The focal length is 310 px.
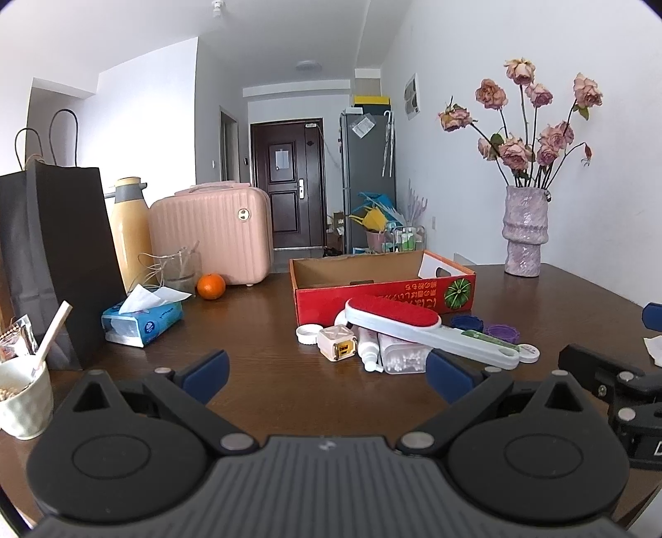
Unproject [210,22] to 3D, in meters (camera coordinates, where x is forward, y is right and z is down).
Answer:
(2.057, -1.135, -2.441)

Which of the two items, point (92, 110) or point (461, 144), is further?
point (92, 110)

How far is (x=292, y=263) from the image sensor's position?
0.69m

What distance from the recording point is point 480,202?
139.1 cm

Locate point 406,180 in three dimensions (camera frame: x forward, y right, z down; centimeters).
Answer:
(279.6, 74.8, -91.2)

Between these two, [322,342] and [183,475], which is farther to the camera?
[322,342]

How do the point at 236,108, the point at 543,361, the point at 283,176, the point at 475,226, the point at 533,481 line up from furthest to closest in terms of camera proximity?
the point at 283,176
the point at 236,108
the point at 475,226
the point at 543,361
the point at 533,481

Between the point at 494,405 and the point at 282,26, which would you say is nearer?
the point at 494,405

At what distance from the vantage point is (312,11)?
211.1 centimetres

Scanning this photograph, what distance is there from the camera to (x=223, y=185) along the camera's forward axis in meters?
0.75

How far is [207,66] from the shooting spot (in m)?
2.69

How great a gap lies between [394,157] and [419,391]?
3228 millimetres

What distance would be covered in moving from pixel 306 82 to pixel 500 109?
4526mm

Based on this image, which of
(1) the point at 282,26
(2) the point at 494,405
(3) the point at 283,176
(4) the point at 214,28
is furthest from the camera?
(3) the point at 283,176

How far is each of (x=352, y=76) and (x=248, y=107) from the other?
1.82m

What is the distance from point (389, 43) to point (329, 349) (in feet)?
11.48

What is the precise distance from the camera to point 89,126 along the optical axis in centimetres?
247.2

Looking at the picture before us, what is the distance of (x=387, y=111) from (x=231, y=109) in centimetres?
220.0

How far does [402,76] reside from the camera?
2.45 metres

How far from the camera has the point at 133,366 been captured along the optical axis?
0.39 meters

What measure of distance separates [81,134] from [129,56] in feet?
3.55

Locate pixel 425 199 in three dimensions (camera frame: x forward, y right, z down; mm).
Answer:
(2295, 760, -599)

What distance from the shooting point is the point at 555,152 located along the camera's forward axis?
546mm
